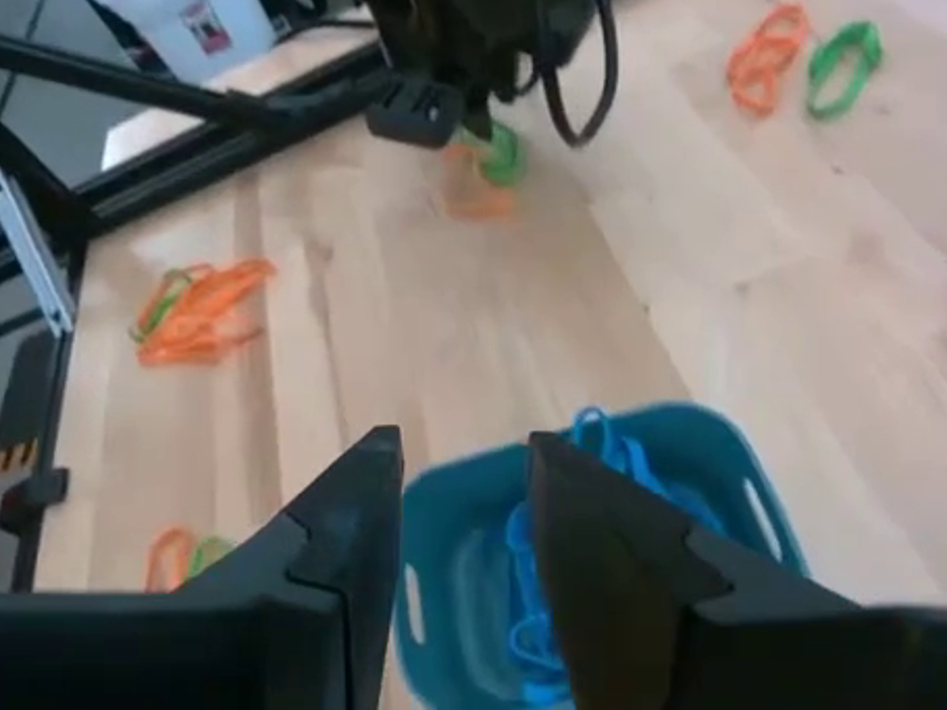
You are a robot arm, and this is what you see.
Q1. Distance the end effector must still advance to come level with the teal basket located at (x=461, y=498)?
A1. roughly 17.6 centimetres

